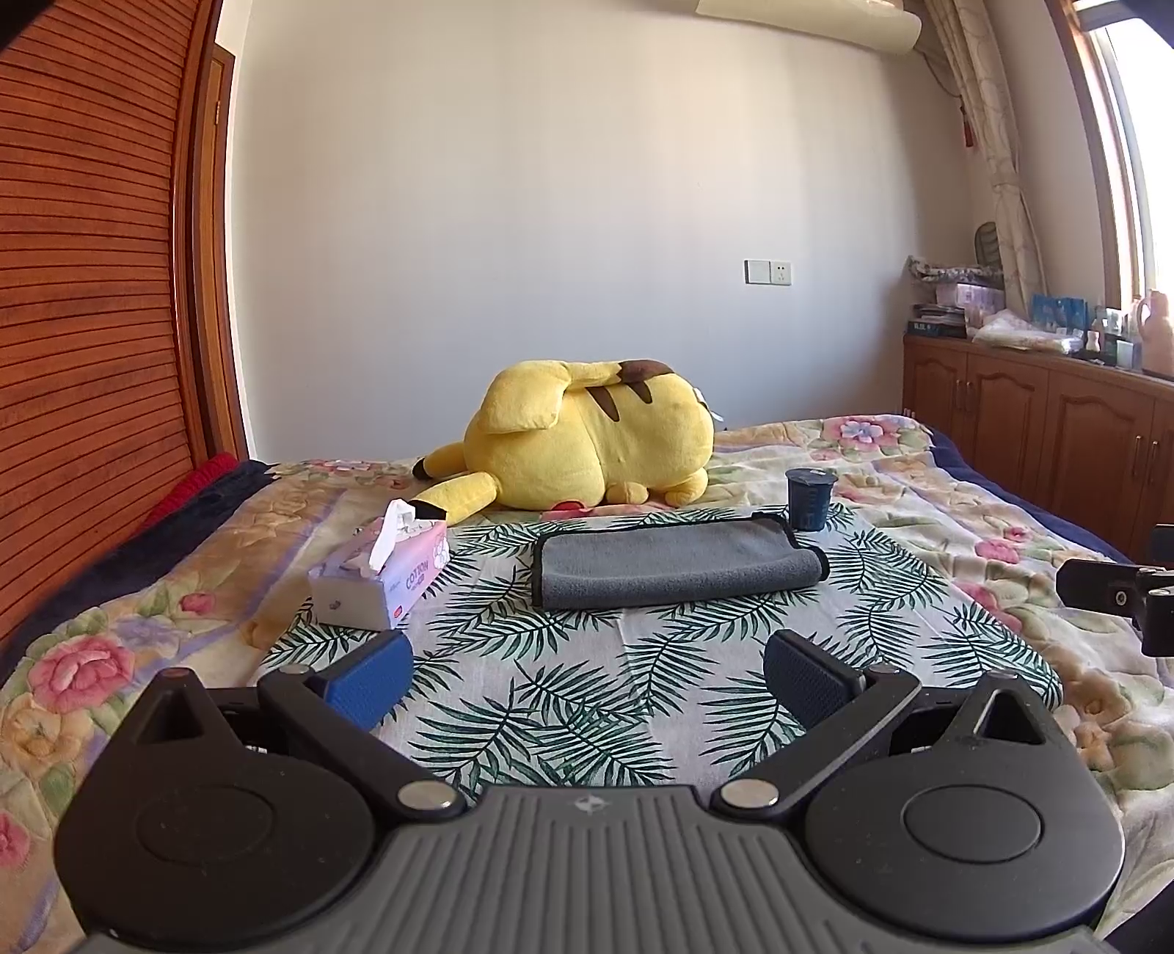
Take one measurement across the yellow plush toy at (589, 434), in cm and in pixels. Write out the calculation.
Real span ≈ 44.9 cm
Edge pixels: (446, 445), (713, 425)
Apparent span = √((713 - 446)² + (445 - 425)²) = 268 px
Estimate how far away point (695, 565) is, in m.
0.56
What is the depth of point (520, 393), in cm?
76.1
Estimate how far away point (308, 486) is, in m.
0.87
